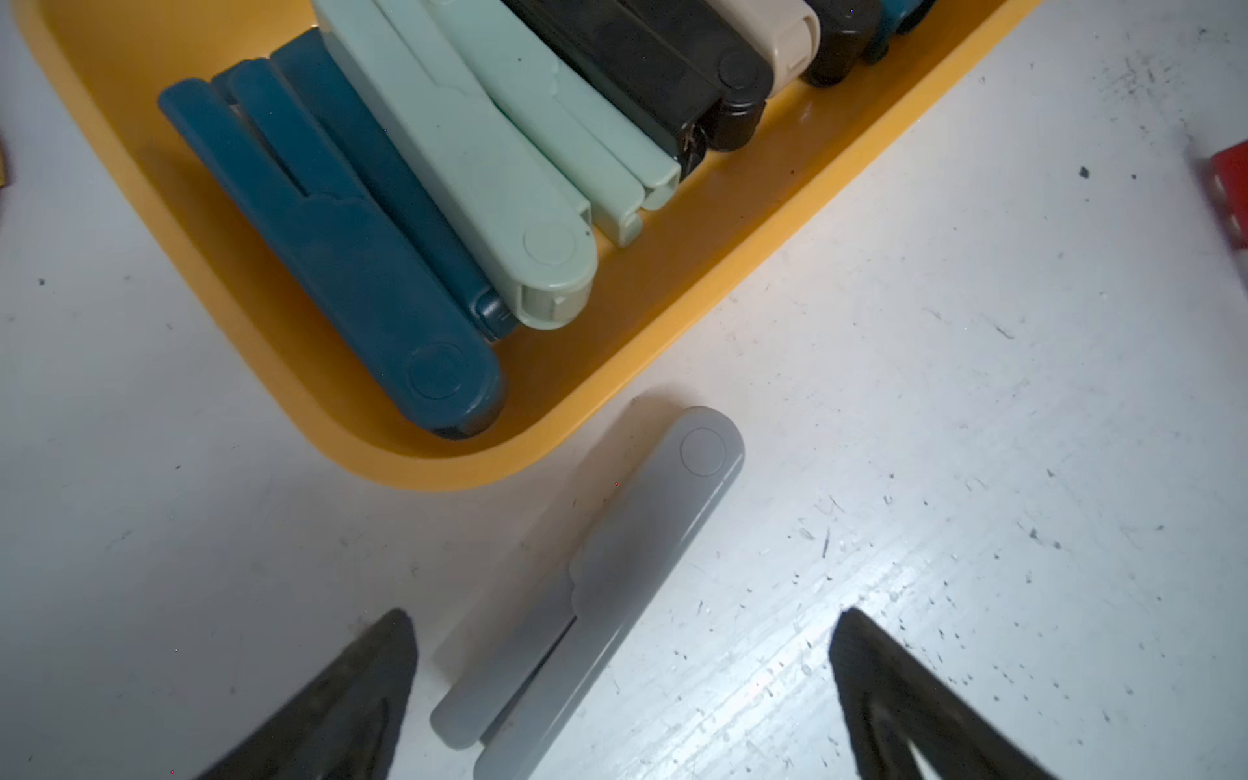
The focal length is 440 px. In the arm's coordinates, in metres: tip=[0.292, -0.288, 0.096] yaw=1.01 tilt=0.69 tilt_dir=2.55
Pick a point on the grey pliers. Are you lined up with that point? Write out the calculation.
Grey pliers: at (608, 573)
Spot straight below the gripper: (618, 576)
Error right in the picture ≈ -0.003 m
Error up in the picture ≈ 0.001 m
Picture right, in the arm's axes = (cos(yaw), sin(yaw)) = (cos(1.01), sin(1.01)) = (0.532, 0.847)
Picture up, in the arm's axes = (-sin(yaw), cos(yaw)) = (-0.847, 0.532)
Move = error right × picture right + error up × picture up = -0.003 × (0.532, 0.847) + 0.001 × (-0.847, 0.532) = (-0.002, -0.002) m
New position = tip + move = (0.292, -0.288) + (-0.002, -0.002) = (0.290, -0.290) m
Length of the move = √((-0.002)² + (-0.002)²) = 0.003 m
Lined up (within 0.02 m)? 0.003 < 0.02, so yes
